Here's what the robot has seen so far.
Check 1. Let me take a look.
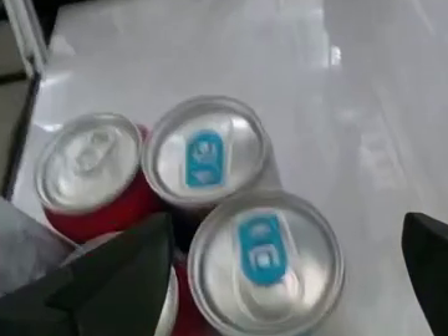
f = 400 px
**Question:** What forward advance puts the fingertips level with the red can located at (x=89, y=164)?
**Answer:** Depth-wise, along the approach, the red can located at (x=89, y=164) lies in front of the fingers by 8 cm.

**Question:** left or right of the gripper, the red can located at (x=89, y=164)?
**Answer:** In this image, the red can located at (x=89, y=164) sits on the gripper's left.

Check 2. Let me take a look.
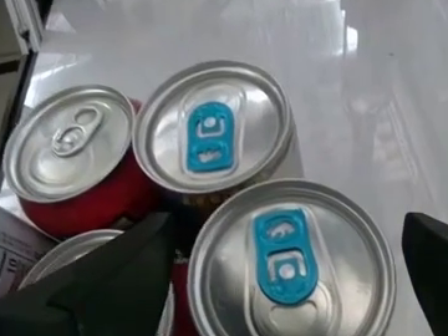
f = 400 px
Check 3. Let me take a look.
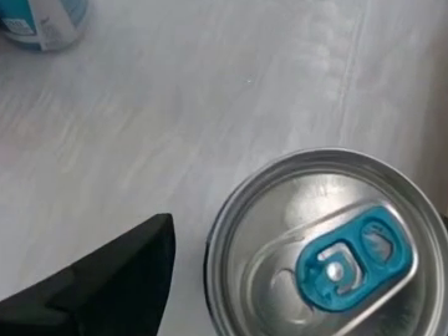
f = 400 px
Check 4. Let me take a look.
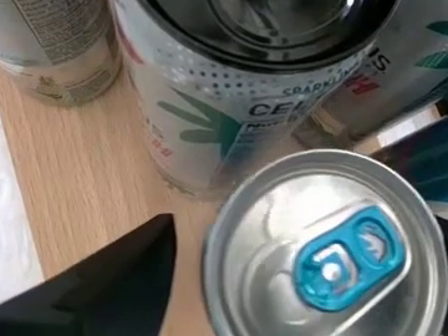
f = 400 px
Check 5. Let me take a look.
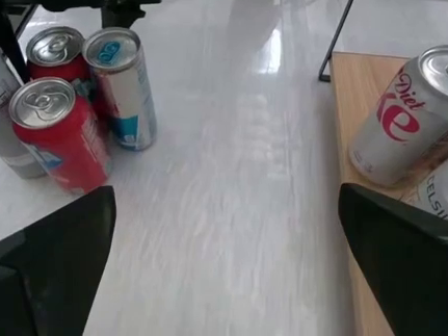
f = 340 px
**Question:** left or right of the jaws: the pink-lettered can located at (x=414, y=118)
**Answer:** The pink-lettered can located at (x=414, y=118) is positioned to the gripper's right.

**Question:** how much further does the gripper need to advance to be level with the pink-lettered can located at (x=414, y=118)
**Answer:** The forward offset of the pink-lettered can located at (x=414, y=118) from the gripper's fingertips along the tool axis is 14 cm.

